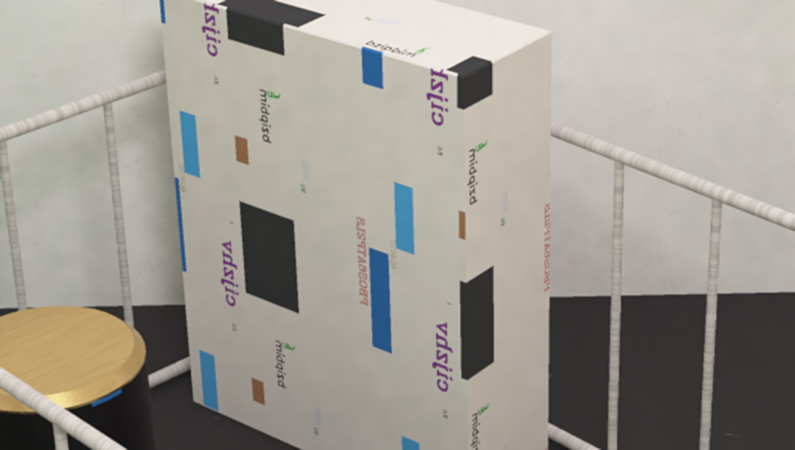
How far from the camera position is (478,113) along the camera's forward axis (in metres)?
0.756

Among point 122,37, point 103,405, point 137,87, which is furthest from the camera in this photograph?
point 122,37

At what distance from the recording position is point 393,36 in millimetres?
779

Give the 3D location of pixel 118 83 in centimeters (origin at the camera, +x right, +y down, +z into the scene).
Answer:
(-13.1, -6.6, 95.2)

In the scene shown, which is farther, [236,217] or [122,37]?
[122,37]

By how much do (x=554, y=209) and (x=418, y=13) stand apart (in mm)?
208

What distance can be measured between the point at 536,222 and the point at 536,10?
0.159m

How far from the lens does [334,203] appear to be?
812 millimetres

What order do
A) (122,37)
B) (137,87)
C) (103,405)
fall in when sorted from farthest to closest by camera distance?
(122,37) > (137,87) > (103,405)

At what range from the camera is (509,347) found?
819mm

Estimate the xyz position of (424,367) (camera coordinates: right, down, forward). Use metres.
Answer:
(0.011, 0.057, 0.814)

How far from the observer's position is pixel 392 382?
83.0 cm

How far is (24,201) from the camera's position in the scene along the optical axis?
3.215ft

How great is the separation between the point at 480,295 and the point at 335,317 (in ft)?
0.247

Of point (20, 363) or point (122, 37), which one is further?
point (122, 37)

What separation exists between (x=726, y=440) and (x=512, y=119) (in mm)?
200

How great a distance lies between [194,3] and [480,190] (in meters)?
0.146

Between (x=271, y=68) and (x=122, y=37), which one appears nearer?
(x=271, y=68)

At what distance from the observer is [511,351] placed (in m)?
0.821

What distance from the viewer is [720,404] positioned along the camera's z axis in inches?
35.84

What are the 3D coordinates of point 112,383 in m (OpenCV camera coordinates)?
(-0.103, 0.058, 0.734)

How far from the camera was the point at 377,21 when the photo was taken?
2.602 ft

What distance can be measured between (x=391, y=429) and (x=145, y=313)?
0.665 ft
